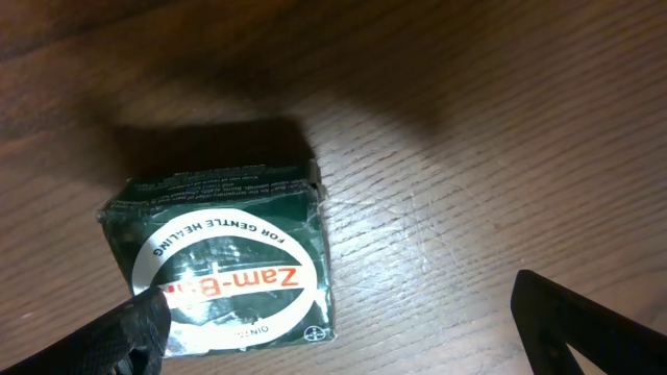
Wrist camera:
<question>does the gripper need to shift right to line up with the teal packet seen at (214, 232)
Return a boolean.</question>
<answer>False</answer>
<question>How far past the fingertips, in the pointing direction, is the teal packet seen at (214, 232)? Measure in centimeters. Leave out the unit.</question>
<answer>1.2</answer>
